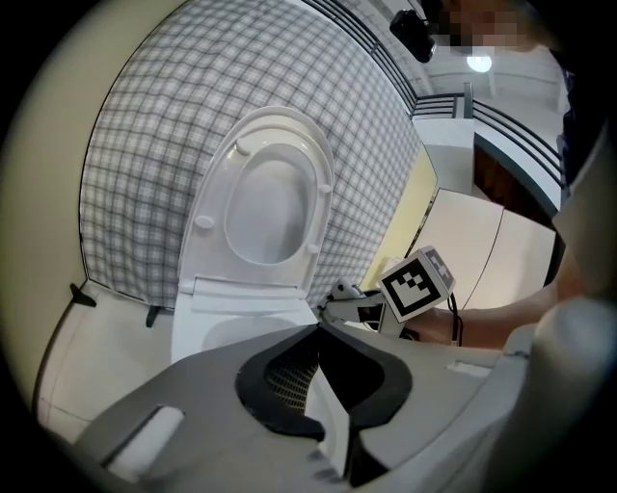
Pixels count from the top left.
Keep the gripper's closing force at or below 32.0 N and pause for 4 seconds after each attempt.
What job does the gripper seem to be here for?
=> Probably moving a toilet seat or lid
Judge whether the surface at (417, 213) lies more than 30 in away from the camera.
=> Yes
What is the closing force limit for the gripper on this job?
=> 32.0 N
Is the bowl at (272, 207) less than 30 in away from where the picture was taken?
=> Yes
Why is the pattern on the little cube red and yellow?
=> The pattern on the cube is actually black and white.
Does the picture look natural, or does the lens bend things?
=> The wide fisheye lens bends straight lines and leaves the corners dark.
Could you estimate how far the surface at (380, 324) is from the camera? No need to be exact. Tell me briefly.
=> About 7 in from the camera.
